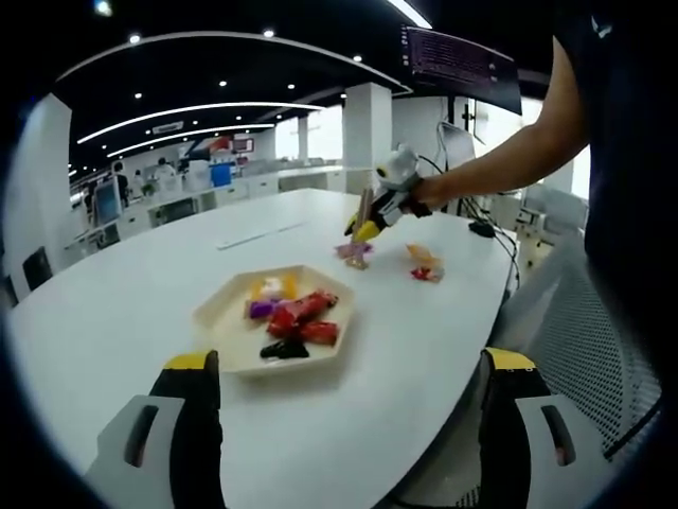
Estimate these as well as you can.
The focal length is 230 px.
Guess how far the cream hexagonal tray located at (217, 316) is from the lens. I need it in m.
Roughly 0.269 m

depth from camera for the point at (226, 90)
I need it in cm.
Roughly 319.6 cm

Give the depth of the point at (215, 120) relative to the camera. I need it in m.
Roughly 4.736 m

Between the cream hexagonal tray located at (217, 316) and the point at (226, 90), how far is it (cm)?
Roughly 524.1 cm

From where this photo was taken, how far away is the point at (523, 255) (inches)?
Roughly 88.4 in

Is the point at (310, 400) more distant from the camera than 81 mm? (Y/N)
Y

